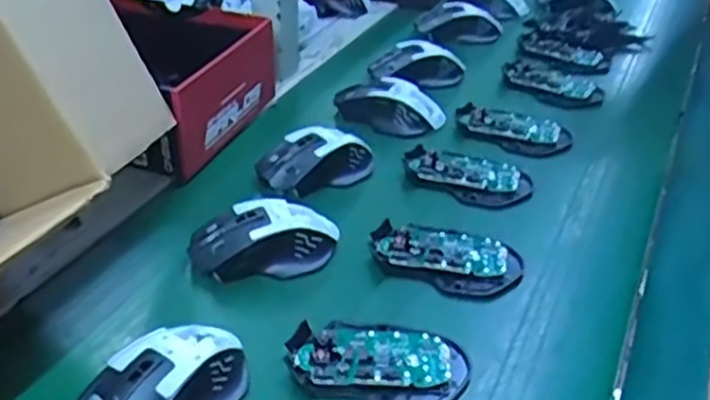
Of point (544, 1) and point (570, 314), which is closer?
point (570, 314)

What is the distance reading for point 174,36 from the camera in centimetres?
77.6

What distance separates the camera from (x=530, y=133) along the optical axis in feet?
2.361

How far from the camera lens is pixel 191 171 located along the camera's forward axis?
64.1cm

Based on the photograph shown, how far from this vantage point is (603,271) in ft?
1.832

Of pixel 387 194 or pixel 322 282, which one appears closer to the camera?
pixel 322 282

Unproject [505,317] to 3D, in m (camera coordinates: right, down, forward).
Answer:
(0.108, 0.083, 0.514)

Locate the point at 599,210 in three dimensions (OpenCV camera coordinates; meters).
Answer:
(0.214, 0.010, 0.630)

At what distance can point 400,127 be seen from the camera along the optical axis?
28.31 inches

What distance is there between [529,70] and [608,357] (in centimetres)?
41.3

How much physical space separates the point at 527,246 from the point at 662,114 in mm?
336

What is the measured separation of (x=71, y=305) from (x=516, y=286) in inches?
13.33

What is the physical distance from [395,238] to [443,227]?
49 millimetres

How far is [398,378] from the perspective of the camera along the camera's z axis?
45.5 centimetres

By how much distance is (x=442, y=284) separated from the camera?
0.538 metres

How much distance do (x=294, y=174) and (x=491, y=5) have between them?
46.7 cm

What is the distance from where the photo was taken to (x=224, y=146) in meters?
0.692

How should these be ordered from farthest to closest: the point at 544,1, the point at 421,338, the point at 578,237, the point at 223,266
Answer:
1. the point at 544,1
2. the point at 578,237
3. the point at 223,266
4. the point at 421,338

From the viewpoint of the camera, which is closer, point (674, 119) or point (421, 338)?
point (421, 338)

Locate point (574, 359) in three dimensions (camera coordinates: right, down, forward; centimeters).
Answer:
(14.7, 10.7, 48.5)

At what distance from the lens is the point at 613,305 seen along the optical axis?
534mm

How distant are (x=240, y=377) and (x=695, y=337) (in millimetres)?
309

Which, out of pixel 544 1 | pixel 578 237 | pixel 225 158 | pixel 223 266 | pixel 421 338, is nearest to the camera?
pixel 421 338
